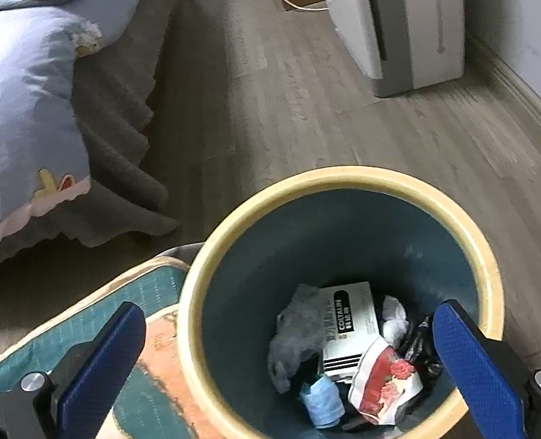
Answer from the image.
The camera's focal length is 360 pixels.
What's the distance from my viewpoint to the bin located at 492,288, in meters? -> 0.221
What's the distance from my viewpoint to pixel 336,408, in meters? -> 0.345
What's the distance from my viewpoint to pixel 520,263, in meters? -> 0.456
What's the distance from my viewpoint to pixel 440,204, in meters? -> 0.272
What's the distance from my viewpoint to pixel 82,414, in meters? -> 0.068
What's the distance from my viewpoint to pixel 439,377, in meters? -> 0.326
